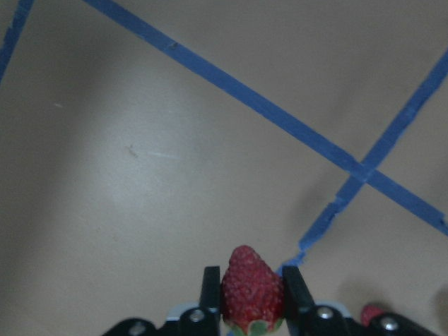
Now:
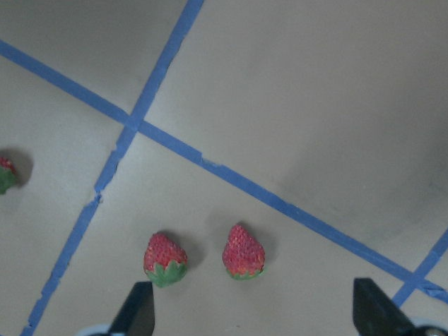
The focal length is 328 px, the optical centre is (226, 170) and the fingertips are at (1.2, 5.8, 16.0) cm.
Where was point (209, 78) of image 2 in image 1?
out of view
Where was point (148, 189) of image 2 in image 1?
[365, 252]
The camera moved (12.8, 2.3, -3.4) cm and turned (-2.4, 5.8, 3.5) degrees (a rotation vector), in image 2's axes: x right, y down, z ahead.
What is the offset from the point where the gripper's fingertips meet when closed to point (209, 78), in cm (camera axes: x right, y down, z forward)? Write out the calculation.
Same point in image 1: out of view, so can't triangulate
Depth: about 22.6 cm
Right of the camera = (x - centre x) * depth / focal length = (209 - 226) * 22.6 / 328 = -1.2 cm
Down from the camera = (y - centre y) * depth / focal length = (78 - 170) * 22.6 / 328 = -6.3 cm
Offset = (right, down, depth) - fingertips = (-1.2, -6.3, 22.6) - (1.2, 5.8, 16.0) = (-2.4, -12.1, 6.6) cm
Would closing now pinch that exact spot? no
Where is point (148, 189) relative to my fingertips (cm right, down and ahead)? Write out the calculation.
Same point in image 1: (365, 252)
Lens distortion: small
Without the rotation = (365, 252) rotated by (2.4, -5.8, -3.5) degrees = (330, 228)
Disparity in x = 330 - 148 = 182 px
Pixels from centre = 330 - 226 = 104 px
Depth = (focal length * move right - pixels from centre * move ahead) / disparity = (328 * 12.8 - 104 * (-3.4)) / 182 = (4198.4 - (-353.6)) / 182 = 4552 / 182 = 25.0 cm
Right of the camera = (x - centre x) * depth / focal length = (148 - 226) * 25.0 / 328 = -5.9 cm
Down from the camera = (y - centre y) * depth / focal length = (189 - 170) * 25.0 / 328 = 1.4 cm
Offset = (right, down, depth) - fingertips = (-5.9, 1.4, 25.0) - (1.2, 5.8, 16.0) = (-7.1, -4.4, 9.0) cm
Would closing now pinch that exact spot? no
